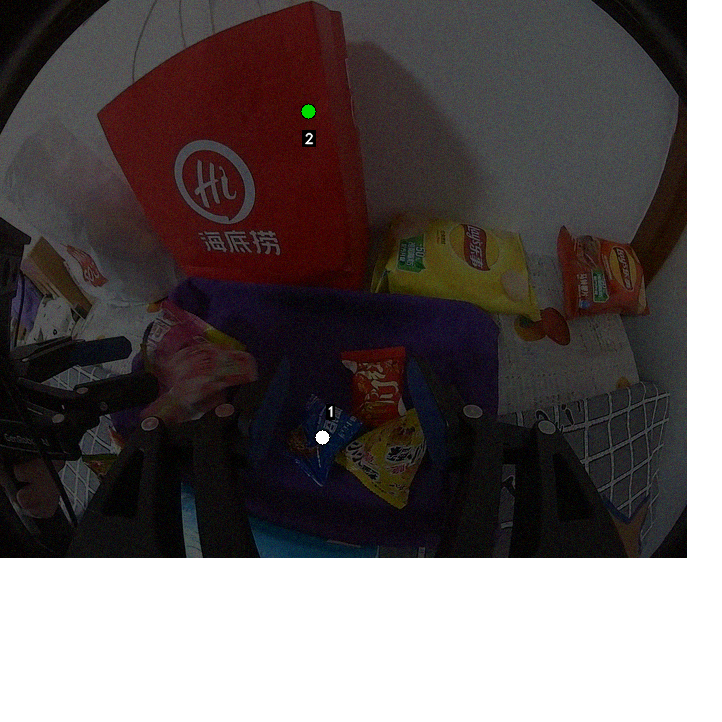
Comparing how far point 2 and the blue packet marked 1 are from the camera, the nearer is point 2.
